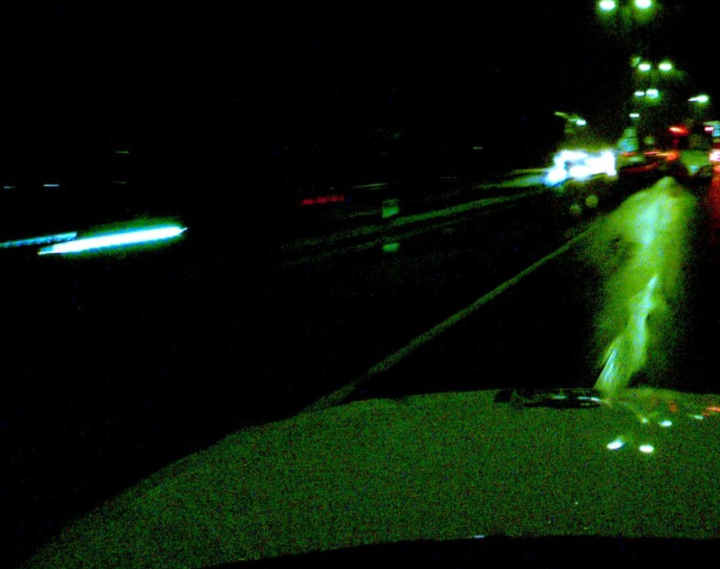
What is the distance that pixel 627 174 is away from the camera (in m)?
31.6

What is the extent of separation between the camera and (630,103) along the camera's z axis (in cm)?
3338

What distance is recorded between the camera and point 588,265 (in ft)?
27.4

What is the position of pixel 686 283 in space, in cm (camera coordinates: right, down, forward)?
(364, 10, 695)

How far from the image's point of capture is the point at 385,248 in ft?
31.0

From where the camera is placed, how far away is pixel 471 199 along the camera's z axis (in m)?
11.4

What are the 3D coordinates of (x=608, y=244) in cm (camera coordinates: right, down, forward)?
(400, -52, 1028)

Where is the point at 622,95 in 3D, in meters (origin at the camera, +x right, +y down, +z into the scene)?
(14.37, -10.09, 33.53)

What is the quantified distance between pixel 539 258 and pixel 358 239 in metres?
2.70

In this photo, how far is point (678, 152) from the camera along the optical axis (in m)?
31.3

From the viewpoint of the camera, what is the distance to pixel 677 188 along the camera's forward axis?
3167cm

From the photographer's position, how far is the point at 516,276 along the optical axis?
26.2 ft

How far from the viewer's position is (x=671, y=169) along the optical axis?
31.7m
